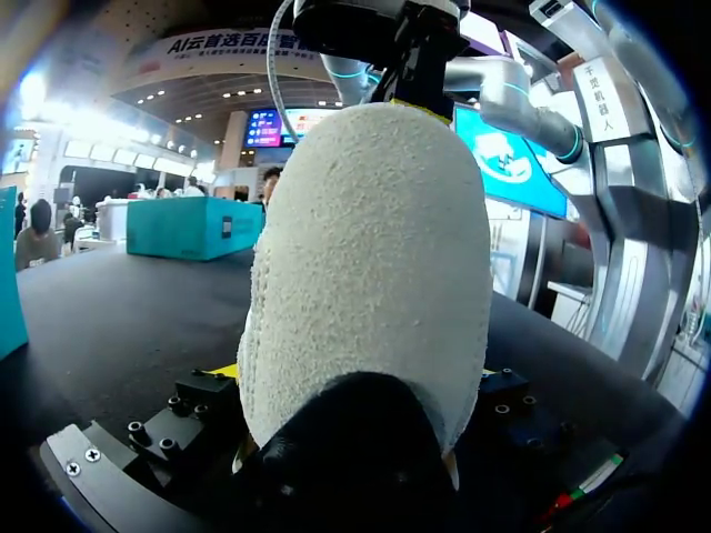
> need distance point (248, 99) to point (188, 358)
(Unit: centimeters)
~778 centimeters
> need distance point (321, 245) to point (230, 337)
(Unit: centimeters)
~18 centimeters
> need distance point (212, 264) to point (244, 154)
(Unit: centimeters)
~710 centimeters
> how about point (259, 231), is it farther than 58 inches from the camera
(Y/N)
N
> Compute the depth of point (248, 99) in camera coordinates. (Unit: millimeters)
~5072 millimeters
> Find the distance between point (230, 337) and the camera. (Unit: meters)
~0.18 meters
